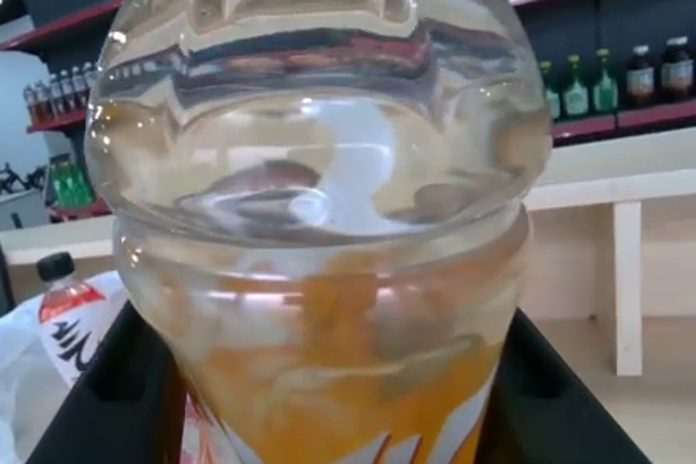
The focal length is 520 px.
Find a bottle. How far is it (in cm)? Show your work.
Location: (76, 309)
Edges: (39, 338), (92, 287)
Span in pixels = √((92 - 39)² + (338 - 287)²) = 74 px
Real span ≈ 5.5 cm
Distance = focal length × real span / span in pixels = 520 × 5.5 / 74 = 38.6 cm
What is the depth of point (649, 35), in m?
1.451
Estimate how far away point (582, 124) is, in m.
1.440
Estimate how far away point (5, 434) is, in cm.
42.2
